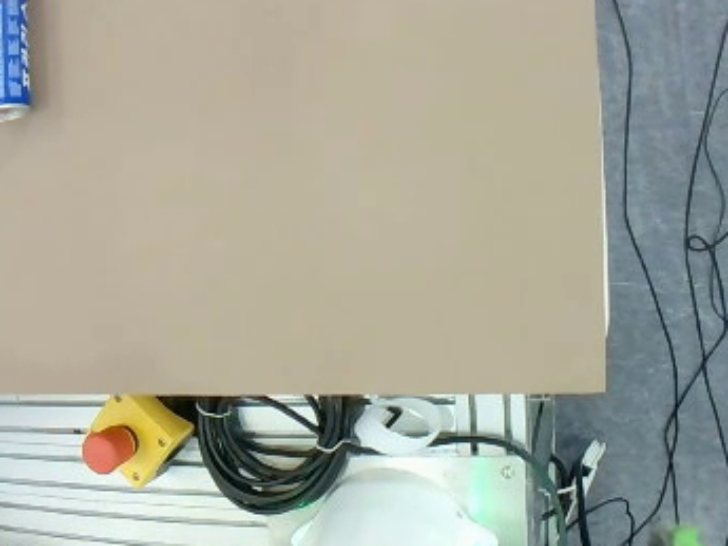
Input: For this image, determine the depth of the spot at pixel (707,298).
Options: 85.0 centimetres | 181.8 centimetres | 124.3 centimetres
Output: 124.3 centimetres
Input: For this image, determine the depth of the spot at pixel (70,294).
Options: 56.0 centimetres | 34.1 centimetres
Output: 56.0 centimetres
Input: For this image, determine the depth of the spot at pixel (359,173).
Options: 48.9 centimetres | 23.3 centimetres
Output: 48.9 centimetres
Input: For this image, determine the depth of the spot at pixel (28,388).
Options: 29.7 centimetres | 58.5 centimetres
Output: 58.5 centimetres
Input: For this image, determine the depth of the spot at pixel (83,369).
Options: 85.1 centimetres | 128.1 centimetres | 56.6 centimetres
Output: 56.6 centimetres
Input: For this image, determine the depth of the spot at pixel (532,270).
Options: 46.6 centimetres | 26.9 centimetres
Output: 46.6 centimetres
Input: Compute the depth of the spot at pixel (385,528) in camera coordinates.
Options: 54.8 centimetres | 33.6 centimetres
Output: 54.8 centimetres
